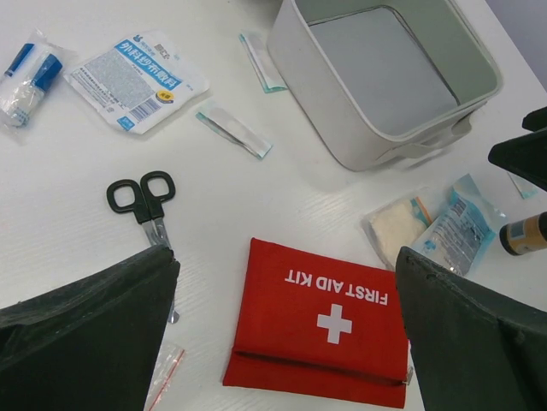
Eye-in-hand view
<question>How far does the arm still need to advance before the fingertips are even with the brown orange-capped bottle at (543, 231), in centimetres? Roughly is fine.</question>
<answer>19 centimetres.</answer>
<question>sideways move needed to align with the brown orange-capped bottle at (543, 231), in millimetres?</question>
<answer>Right: 306 millimetres.</answer>
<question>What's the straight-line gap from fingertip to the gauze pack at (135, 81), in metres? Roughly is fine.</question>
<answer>0.32 metres.</answer>
